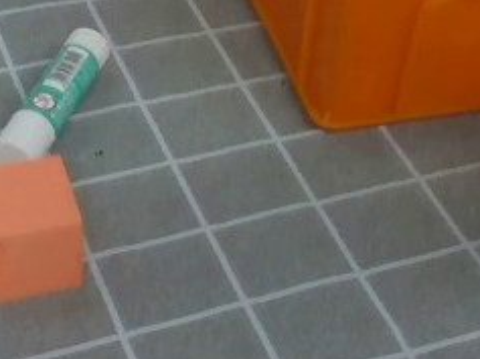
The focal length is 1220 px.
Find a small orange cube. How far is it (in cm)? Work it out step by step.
Location: (29, 236)
Edge pixels: (17, 164), (38, 294)
Apparent size = √((38 - 17)² + (294 - 164)²) = 132 px
Actual size ≈ 5.0 cm
Distance from the camera = focal length · actual size / apparent size = 1220 · 5.0 / 132 = 46.2 cm
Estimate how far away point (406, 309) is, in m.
0.47
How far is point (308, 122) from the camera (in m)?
0.55
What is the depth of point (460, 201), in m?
0.52
